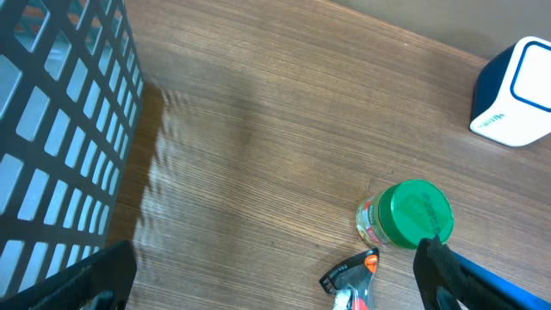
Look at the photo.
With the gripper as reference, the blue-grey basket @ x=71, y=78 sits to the left.
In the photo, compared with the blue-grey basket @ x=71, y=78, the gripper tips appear lower.
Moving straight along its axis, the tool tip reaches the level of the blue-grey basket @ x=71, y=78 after 4.0 in.
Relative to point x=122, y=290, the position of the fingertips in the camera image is higher.
